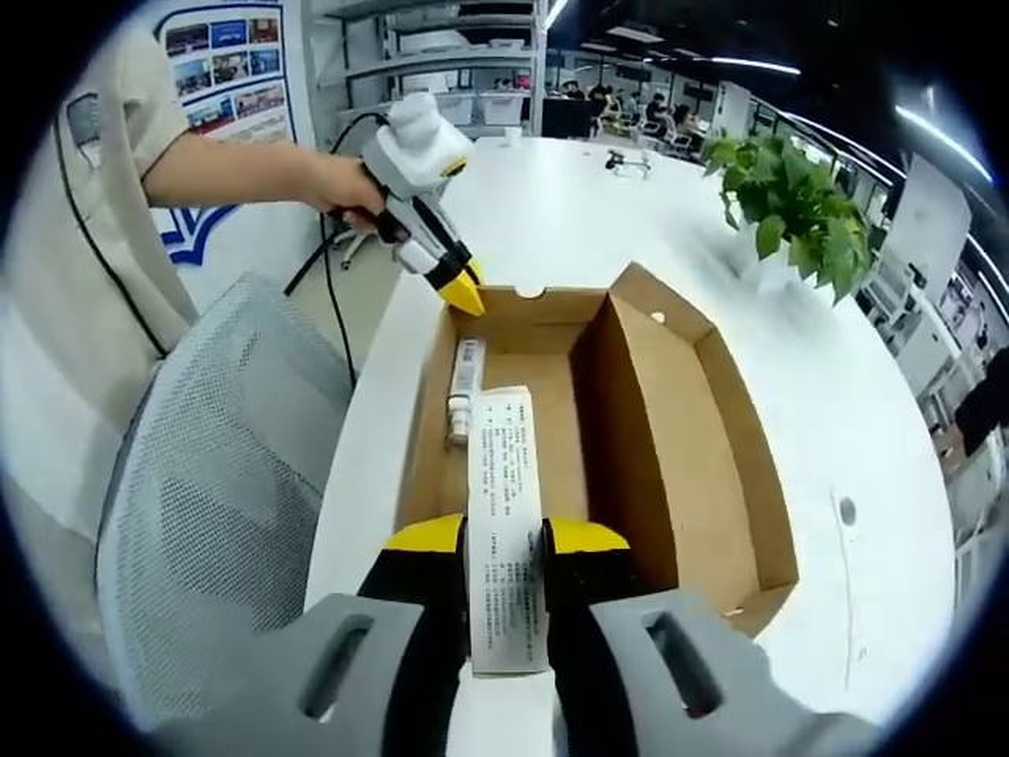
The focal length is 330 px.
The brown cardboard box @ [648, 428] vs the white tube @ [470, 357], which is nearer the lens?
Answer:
the brown cardboard box
